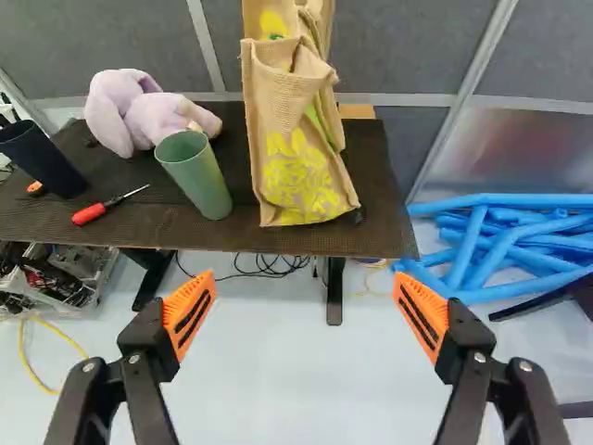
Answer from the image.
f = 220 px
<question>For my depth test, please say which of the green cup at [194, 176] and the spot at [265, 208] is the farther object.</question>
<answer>The spot at [265, 208].</answer>
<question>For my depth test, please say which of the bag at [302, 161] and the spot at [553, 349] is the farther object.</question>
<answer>The spot at [553, 349].</answer>
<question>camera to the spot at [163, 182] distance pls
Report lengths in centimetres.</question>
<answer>55.7 centimetres.</answer>
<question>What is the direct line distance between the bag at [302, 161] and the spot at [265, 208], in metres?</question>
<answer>0.165 metres.</answer>
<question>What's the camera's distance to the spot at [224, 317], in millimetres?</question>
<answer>982 millimetres.</answer>
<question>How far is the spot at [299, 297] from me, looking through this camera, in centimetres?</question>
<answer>102.0 centimetres.</answer>
